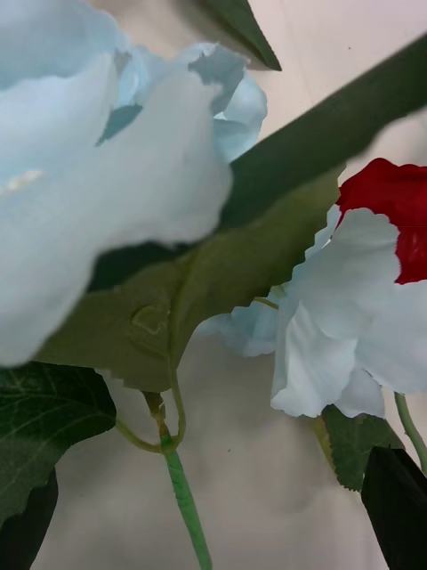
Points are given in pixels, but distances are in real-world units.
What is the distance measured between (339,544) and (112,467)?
0.118 m

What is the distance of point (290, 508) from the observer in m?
0.155

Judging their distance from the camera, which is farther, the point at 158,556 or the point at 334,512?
the point at 334,512

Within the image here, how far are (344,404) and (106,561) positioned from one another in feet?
0.324

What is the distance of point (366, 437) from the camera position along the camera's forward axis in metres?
0.162

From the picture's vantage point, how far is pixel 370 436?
16.3 centimetres

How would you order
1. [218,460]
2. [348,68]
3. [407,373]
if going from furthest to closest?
1. [348,68]
2. [218,460]
3. [407,373]

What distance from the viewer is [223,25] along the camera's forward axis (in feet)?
0.598

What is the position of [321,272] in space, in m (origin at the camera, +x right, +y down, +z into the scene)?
(0.029, -0.003, 0.091)

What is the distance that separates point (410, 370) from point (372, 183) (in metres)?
0.072

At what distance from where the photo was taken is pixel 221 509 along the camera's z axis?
0.463 ft

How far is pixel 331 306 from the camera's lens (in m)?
0.089

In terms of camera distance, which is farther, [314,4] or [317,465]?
[314,4]

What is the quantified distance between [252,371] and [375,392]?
0.061 meters

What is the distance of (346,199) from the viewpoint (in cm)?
13.5

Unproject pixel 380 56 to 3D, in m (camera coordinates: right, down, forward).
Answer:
(0.118, -0.160, 0.242)

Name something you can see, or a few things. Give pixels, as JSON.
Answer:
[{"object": "pale petals", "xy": [99, 170]}]

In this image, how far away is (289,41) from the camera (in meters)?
0.204
